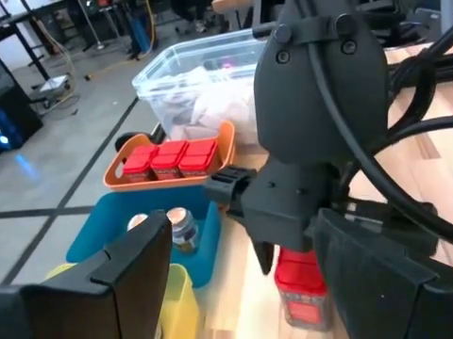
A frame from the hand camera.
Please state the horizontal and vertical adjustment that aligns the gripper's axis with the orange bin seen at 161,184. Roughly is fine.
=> left by 0.09 meters, then down by 0.12 meters
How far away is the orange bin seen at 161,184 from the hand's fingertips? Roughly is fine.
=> approx. 0.36 meters
